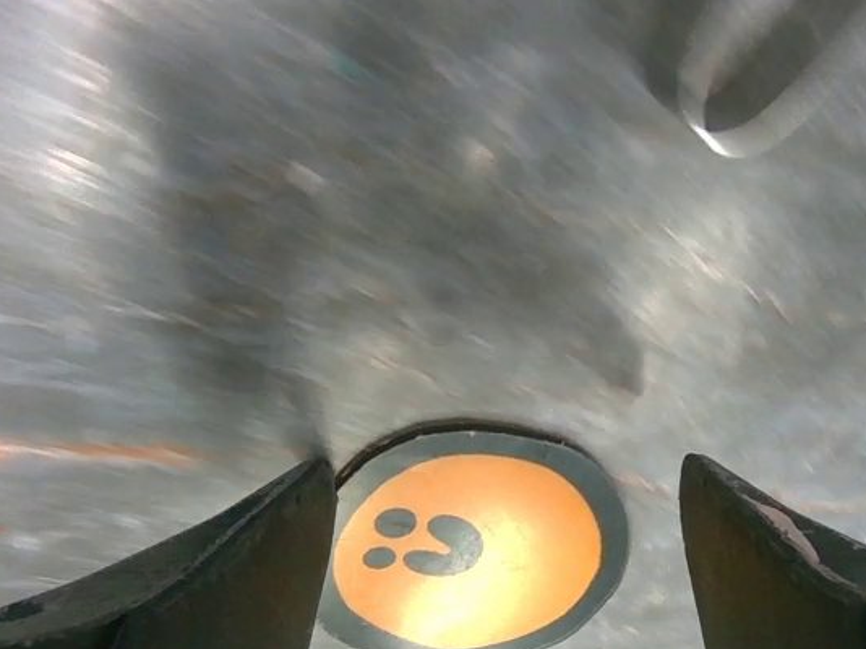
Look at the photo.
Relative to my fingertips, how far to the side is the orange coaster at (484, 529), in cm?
left 0.5 cm
